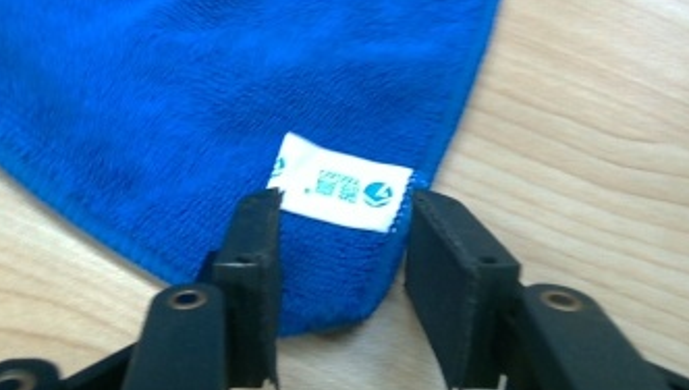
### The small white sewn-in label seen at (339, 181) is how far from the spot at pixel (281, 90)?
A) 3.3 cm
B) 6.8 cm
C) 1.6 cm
A)

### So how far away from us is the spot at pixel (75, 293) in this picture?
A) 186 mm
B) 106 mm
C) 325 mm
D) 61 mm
B)

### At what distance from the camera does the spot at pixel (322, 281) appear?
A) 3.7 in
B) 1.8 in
A)

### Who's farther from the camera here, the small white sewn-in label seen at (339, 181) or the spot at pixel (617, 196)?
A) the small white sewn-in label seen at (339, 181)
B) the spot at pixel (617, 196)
B)

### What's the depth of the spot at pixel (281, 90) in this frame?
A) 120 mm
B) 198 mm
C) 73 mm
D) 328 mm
A)

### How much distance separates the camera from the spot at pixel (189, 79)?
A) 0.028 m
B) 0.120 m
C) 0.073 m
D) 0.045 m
B)

